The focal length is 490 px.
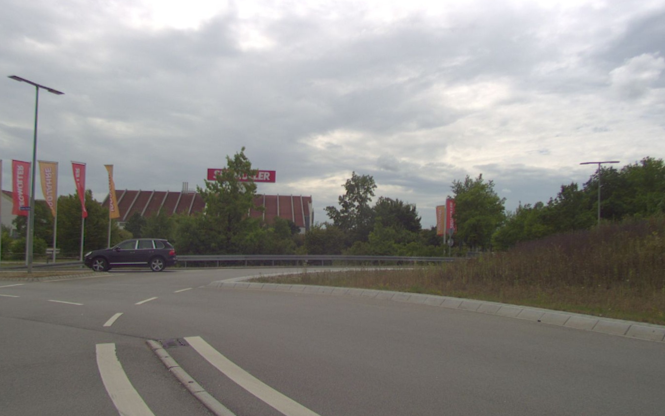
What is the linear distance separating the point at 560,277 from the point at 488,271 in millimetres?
2462

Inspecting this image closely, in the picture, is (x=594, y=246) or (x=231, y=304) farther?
(x=594, y=246)

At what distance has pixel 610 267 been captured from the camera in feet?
50.2

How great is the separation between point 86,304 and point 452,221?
57782mm

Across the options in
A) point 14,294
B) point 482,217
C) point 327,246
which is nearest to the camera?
point 14,294

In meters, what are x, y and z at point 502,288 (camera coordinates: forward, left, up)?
(16.03, -5.34, -2.48)

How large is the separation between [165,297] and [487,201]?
58.4m

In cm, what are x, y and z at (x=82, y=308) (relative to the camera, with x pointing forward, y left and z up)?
(1026, 552, -216)

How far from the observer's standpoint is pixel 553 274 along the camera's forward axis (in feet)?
53.5

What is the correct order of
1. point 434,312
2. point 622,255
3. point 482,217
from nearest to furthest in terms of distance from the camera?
point 434,312 < point 622,255 < point 482,217

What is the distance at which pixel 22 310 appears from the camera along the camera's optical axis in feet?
31.6

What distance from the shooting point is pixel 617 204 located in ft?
226

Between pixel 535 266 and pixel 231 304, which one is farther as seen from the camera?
pixel 535 266

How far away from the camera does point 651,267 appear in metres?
14.9

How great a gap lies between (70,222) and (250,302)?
56.8 metres

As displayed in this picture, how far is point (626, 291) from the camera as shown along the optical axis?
44.6ft

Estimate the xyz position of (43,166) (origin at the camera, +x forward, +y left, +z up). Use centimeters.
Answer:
(3482, 2157, 306)

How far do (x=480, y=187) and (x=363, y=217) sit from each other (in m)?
21.3

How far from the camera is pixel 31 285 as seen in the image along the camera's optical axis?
52.6ft

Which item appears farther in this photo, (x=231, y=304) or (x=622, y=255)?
(x=622, y=255)

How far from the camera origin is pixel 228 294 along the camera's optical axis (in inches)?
552

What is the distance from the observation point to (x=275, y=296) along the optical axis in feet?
44.4

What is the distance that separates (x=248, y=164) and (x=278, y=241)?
732 centimetres
